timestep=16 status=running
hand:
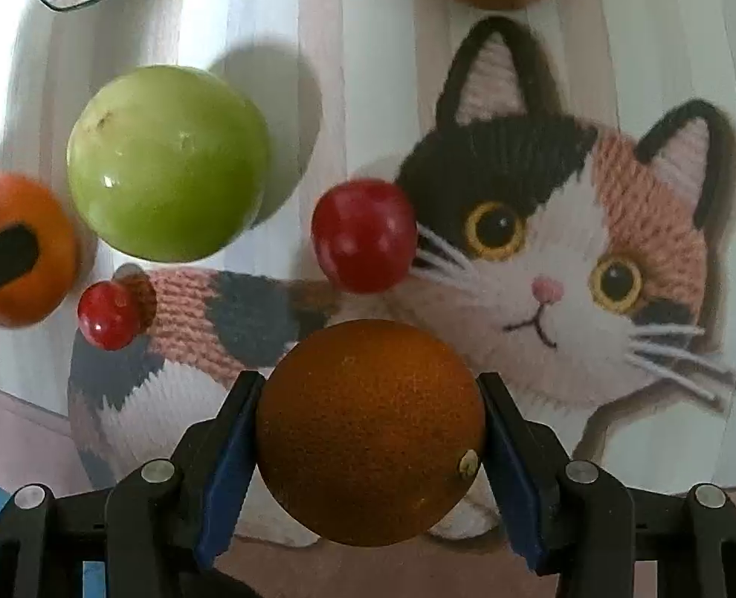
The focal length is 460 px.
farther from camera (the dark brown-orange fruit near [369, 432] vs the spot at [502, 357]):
spot at [502, 357]
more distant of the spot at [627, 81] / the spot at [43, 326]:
spot at [43, 326]
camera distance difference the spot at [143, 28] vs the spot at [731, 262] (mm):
38
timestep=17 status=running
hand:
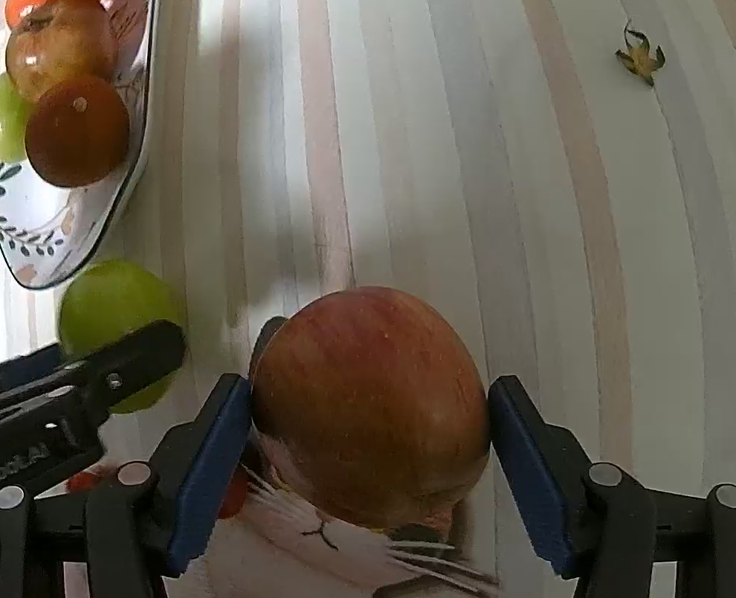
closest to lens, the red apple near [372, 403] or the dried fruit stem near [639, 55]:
red apple
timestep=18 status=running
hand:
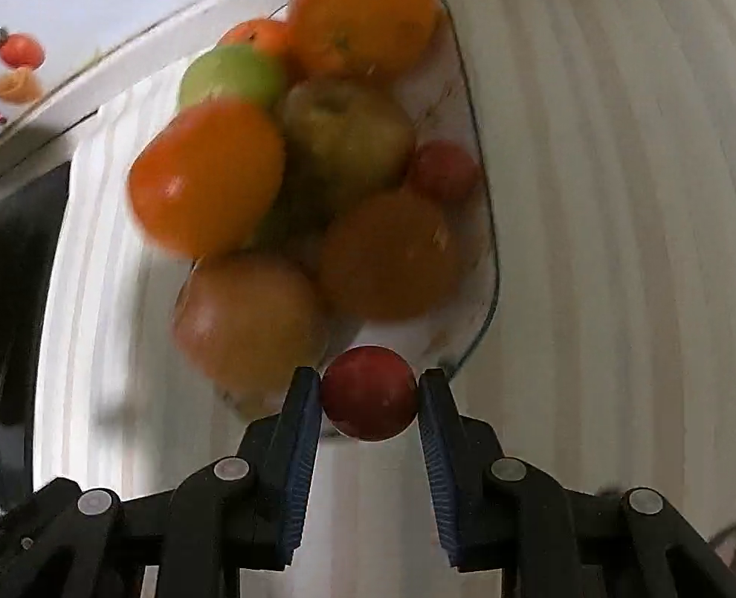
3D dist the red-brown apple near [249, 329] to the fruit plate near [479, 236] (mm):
94
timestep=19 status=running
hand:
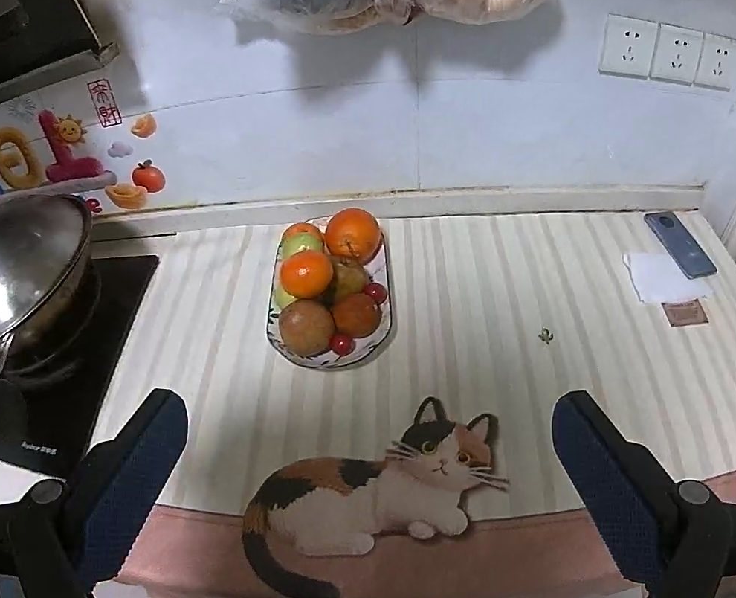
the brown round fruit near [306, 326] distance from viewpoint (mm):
521
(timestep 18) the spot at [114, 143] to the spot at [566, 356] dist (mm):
386
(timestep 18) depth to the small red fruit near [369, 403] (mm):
118
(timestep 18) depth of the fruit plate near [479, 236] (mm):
175
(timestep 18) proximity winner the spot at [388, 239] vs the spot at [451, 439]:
spot at [451, 439]
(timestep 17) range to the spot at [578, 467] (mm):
77
